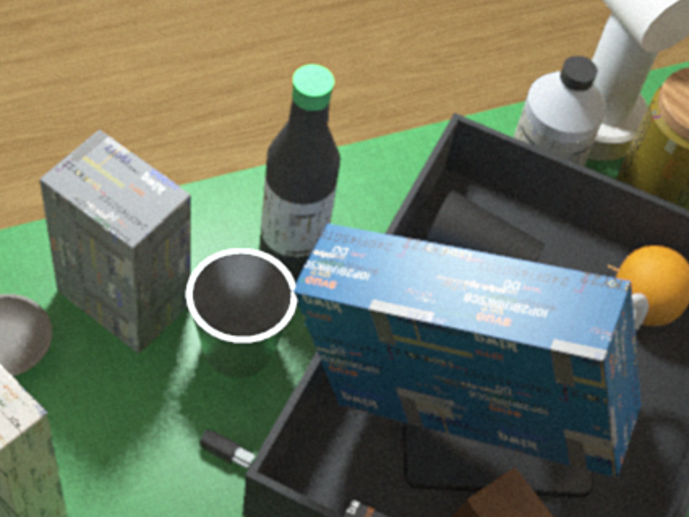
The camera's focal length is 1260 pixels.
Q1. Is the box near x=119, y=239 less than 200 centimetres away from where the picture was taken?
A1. Yes

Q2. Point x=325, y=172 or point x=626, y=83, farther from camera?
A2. Point x=626, y=83

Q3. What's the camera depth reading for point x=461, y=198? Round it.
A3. 109 centimetres

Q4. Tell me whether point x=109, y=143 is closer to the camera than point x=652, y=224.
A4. Yes

